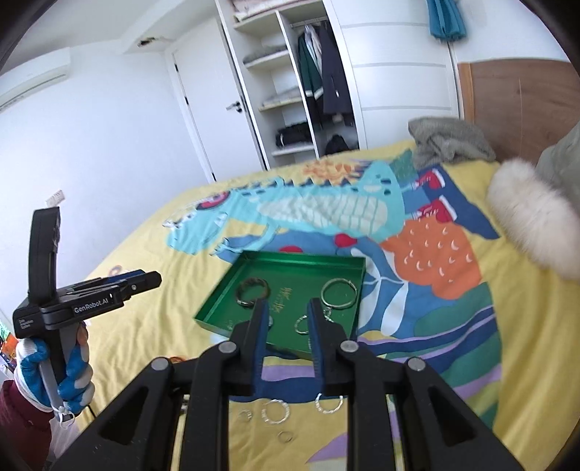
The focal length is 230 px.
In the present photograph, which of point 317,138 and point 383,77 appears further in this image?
point 317,138

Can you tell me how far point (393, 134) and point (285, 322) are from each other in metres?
1.378

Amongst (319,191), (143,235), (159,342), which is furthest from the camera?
(143,235)

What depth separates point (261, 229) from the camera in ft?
2.238

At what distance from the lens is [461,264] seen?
1.024 ft

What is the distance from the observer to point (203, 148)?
240.1 centimetres

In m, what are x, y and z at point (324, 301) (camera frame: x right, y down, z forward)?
(0.064, 0.123, 0.403)

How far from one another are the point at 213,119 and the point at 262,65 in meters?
0.911

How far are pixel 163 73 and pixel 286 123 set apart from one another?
5.481ft

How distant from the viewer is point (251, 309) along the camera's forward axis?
1.429 feet

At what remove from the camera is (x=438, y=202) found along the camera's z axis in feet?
1.609

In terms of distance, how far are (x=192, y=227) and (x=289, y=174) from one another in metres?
0.516

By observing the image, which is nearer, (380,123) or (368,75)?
(368,75)

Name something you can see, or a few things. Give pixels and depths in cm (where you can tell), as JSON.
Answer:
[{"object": "silver bangle", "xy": [339, 293]}, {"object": "brown bangle", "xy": [251, 288]}, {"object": "green tray", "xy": [224, 291], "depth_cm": 48.9}, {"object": "beaded necklace", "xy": [301, 325]}]

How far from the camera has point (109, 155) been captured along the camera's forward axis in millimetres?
1405

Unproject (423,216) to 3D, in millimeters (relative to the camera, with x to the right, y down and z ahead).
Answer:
(335, -51, 496)

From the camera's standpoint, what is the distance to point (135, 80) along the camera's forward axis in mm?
1485

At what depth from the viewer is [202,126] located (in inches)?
86.30
